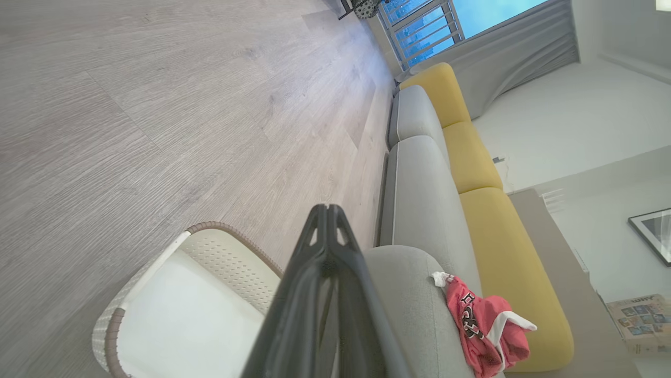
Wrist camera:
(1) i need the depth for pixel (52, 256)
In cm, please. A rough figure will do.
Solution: 33cm.
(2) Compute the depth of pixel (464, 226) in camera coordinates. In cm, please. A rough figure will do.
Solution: 142cm.
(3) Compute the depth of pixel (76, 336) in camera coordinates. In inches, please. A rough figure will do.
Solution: 13in.
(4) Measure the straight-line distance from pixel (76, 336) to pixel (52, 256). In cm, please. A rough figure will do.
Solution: 11cm.
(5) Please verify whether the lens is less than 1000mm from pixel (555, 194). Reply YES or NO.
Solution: NO.
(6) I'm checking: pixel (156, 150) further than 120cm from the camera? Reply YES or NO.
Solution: NO.
